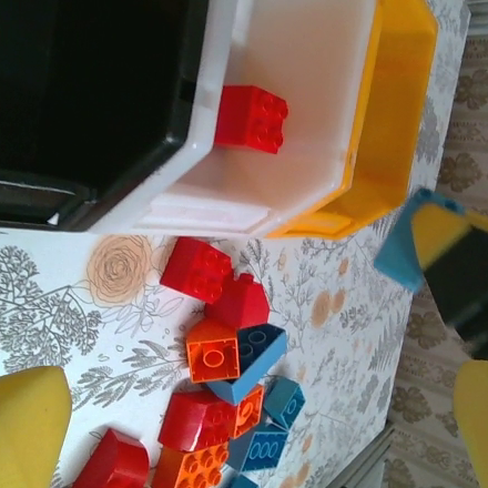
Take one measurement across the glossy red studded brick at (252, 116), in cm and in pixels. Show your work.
Actual size ≈ 3.1 cm
Opposite edges: (248, 147), (257, 88)
Apparent size = √((257 − 248)² + (147 − 88)²) = 60 px
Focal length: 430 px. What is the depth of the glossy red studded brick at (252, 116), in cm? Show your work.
Distance from the camera = focal length × actual size / apparent size = 430 × 3.1 / 60 = 22.2 cm
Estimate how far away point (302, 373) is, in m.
0.432
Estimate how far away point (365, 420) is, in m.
0.644
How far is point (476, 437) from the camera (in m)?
0.086
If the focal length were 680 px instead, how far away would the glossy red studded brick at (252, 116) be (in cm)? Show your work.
Distance from the camera = focal length × actual size / apparent size = 680 × 3.1 / 60 = 35.1 cm
